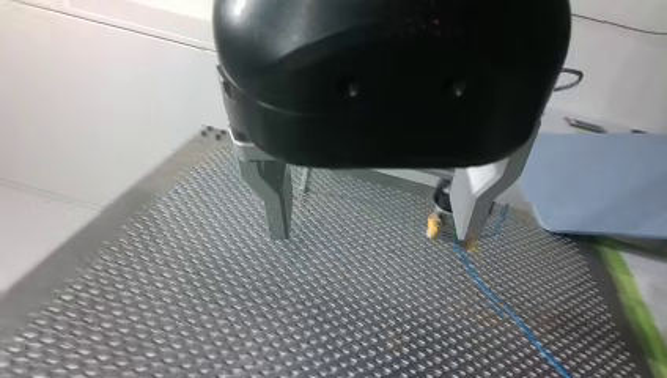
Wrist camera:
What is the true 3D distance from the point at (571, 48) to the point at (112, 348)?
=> Approx. 1523 mm.
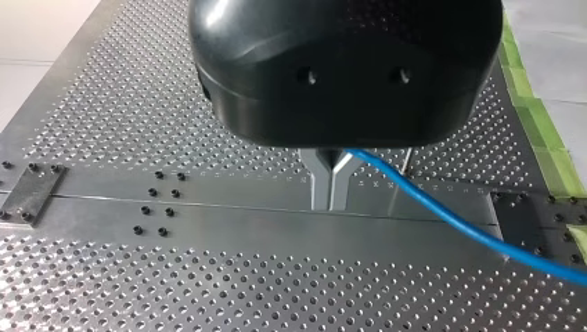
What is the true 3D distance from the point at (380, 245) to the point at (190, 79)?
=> Approx. 431 mm.
